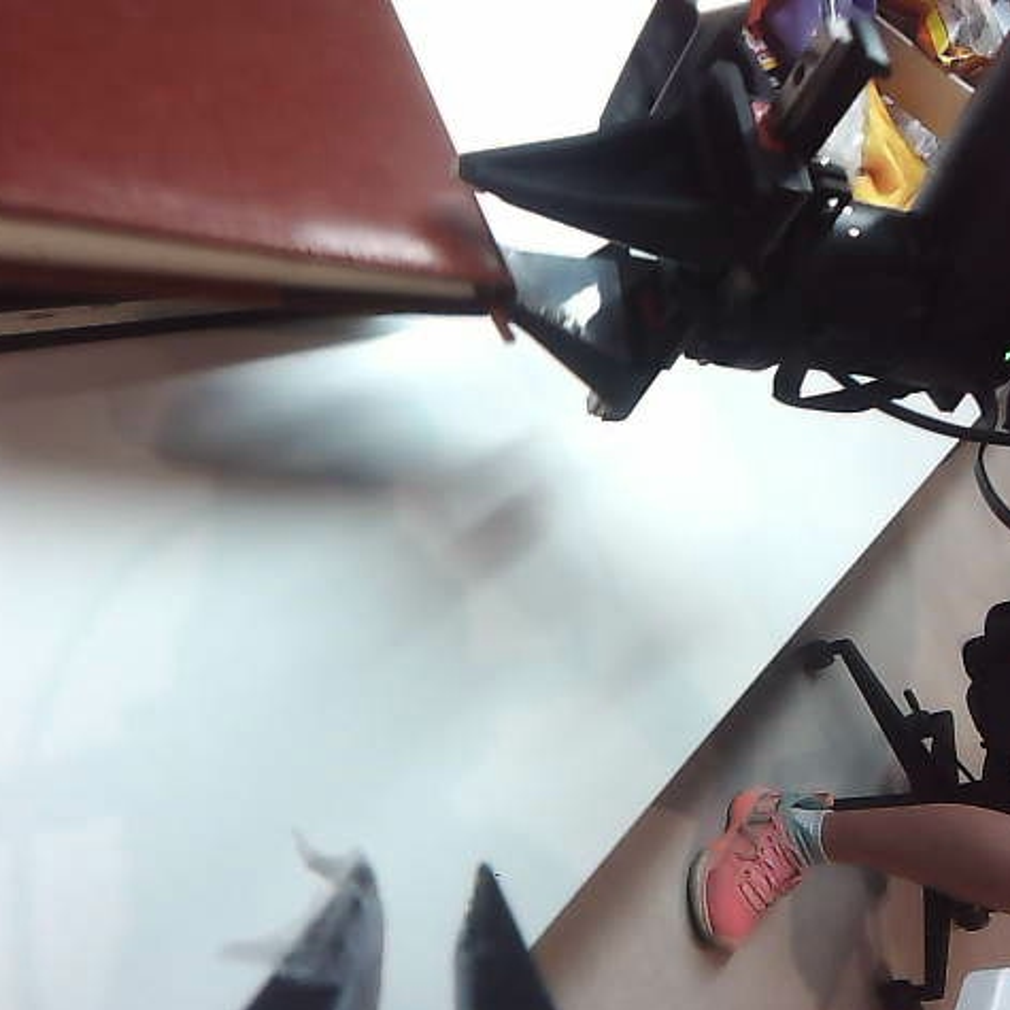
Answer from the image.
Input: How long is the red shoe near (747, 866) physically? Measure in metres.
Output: 0.213 metres
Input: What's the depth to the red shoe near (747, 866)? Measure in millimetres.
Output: 1436 millimetres
